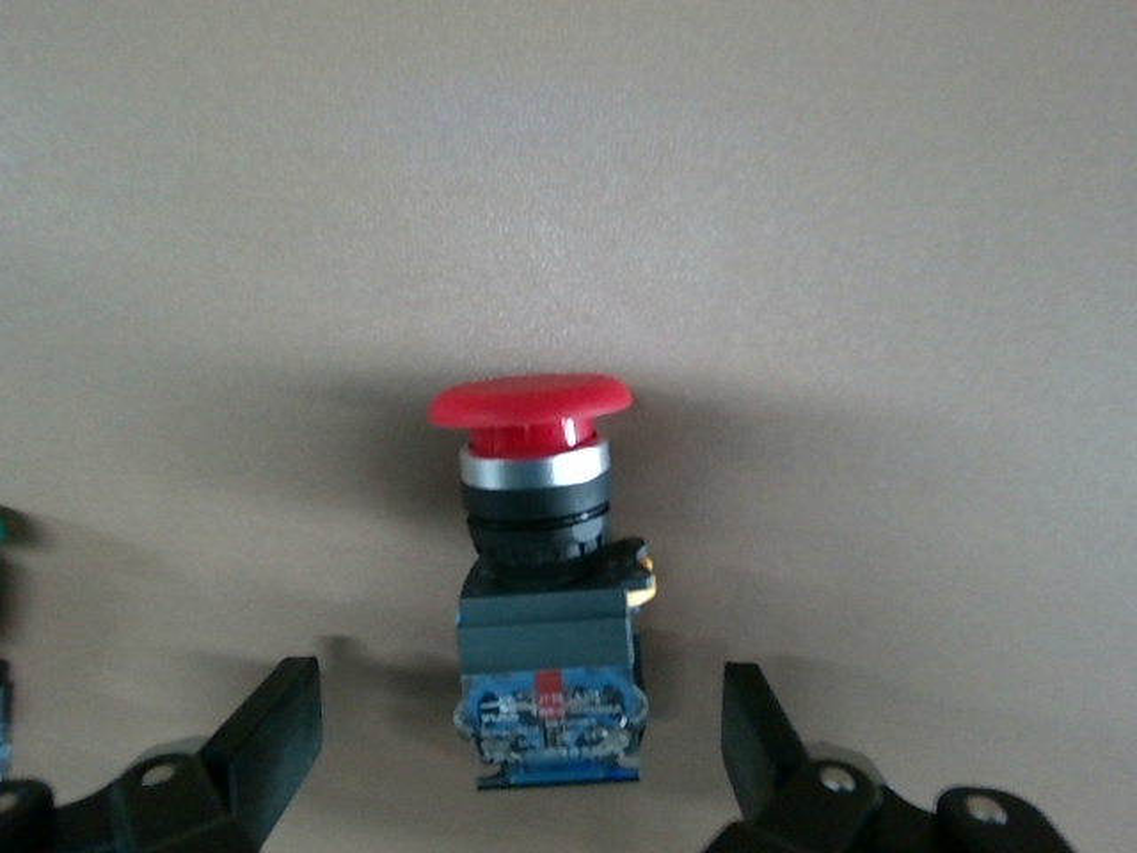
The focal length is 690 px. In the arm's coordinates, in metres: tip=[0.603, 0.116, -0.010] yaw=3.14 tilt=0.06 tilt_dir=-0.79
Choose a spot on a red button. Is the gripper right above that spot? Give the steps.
Red button: at (533, 429)
Where the gripper would land: (527, 679)
Error right in the picture: about 0.006 m
Error up in the picture: about 0.062 m
Picture right, in the arm's axes = (cos(yaw), sin(yaw)) = (cos(3.14), sin(3.14)) = (-1.000, 0.002)
Picture up, in the arm's axes = (-sin(yaw), cos(yaw)) = (-0.002, -1.000)
Move = error right * picture right + error up * picture up = 0.006 * (-1.000, 0.002) + 0.062 * (-0.002, -1.000) = (-0.006, -0.062) m
Target = tip + move = (0.603, 0.116) + (-0.006, -0.062) = (0.597, 0.054) m
Length of the move = sqrt((-0.006)^2 + (-0.062)^2) = 0.062 m
Lined up (within 0.02 m)? 0.062 >= 0.02, so no
